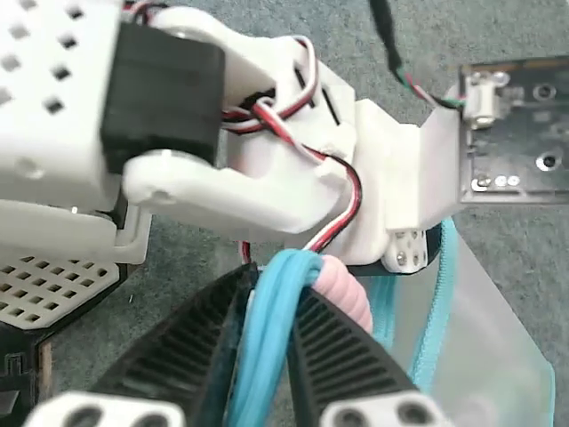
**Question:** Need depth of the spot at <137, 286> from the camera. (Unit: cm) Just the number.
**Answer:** 25.6

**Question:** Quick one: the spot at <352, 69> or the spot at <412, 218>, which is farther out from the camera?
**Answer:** spot at <352, 69>

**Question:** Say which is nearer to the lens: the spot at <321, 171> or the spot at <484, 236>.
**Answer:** spot at <321, 171>

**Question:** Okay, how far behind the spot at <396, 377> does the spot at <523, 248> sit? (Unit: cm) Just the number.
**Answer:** 27.7

